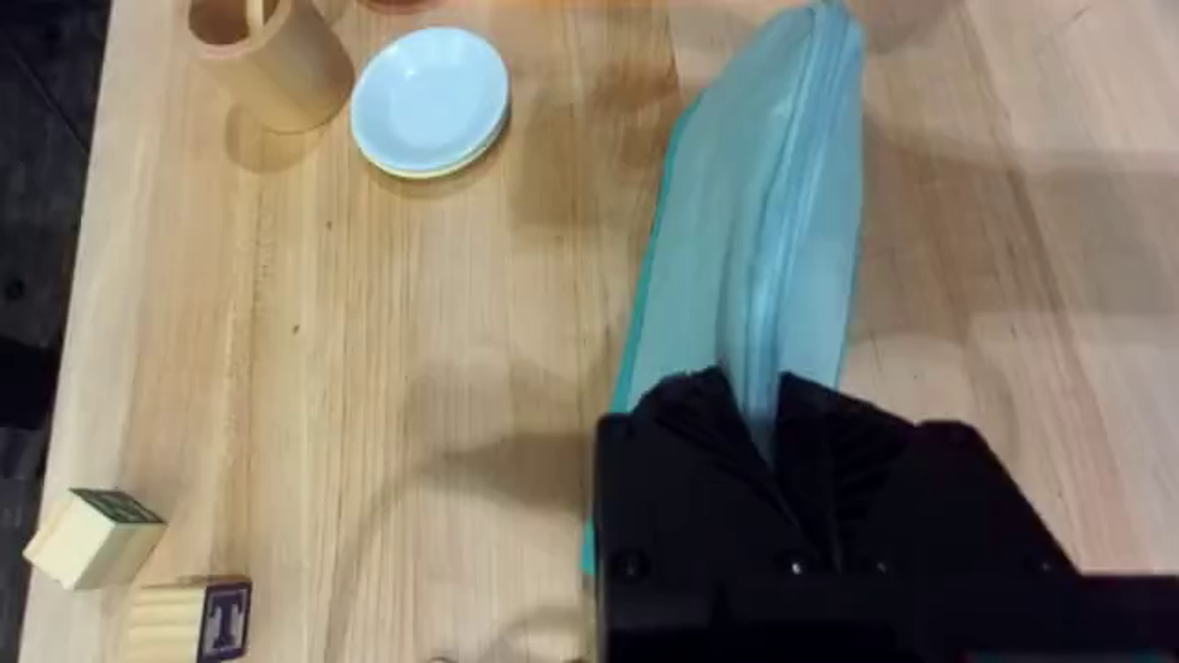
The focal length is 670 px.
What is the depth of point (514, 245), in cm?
31.0
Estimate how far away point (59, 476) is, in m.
0.310
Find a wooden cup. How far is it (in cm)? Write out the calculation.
Position in the image: (280, 65)
Edge pixels: (207, 66), (350, 66)
Apparent size = 350 − 207 = 143 px
Physical size ≈ 6.8 cm
Depth = focal length × physical size ÷ apparent size = 670 × 6.8 ÷ 143 = 31.9 cm
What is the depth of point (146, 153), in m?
0.356
